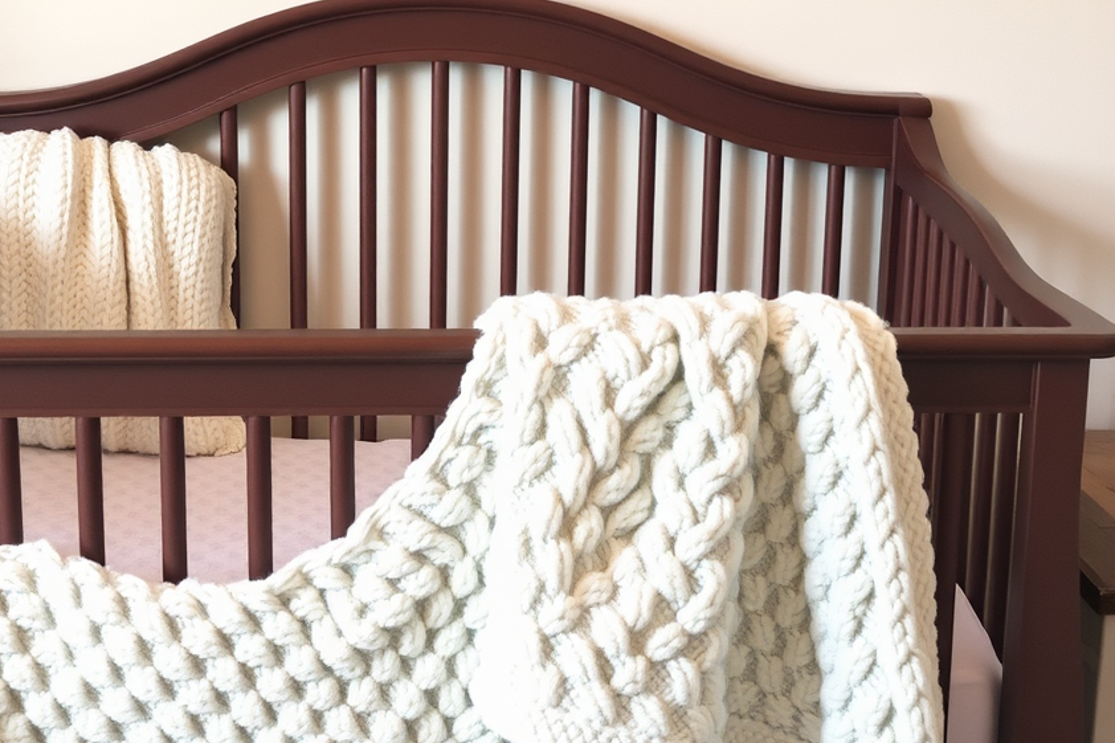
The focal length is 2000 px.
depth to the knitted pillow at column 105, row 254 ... 2.72 m.
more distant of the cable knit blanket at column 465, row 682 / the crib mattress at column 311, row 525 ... The crib mattress.
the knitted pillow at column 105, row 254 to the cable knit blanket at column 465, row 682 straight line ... 0.90 m.
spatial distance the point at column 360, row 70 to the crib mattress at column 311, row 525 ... 0.71 m.
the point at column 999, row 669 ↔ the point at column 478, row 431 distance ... 0.68 m.
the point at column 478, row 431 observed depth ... 2.03 m.
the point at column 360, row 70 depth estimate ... 2.84 m.
